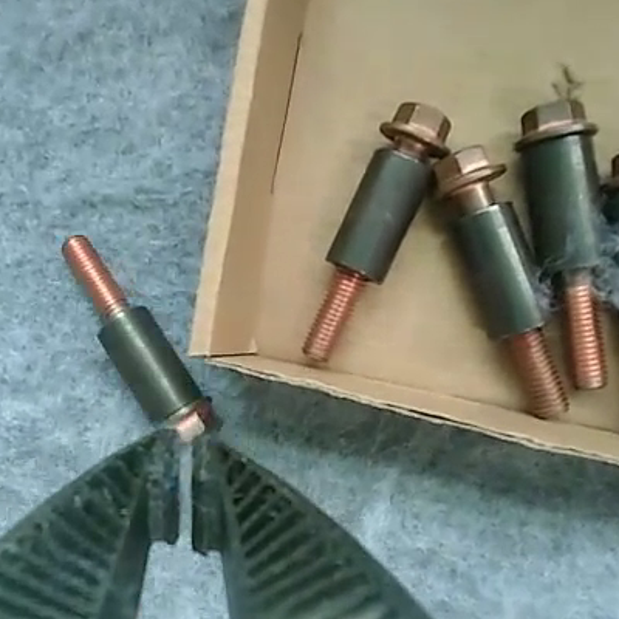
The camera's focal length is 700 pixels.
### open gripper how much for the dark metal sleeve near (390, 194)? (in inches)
0.7 inches

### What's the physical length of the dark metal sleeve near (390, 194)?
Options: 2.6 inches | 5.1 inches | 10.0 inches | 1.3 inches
1.3 inches

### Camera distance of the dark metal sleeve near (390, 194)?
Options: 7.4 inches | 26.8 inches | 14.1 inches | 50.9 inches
7.4 inches

